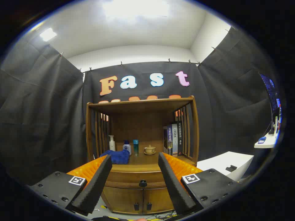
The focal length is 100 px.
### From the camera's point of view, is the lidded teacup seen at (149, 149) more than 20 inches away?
yes

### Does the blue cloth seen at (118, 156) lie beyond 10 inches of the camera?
yes

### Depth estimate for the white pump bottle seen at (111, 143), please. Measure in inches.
27.6

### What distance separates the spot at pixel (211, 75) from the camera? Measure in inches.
51.1

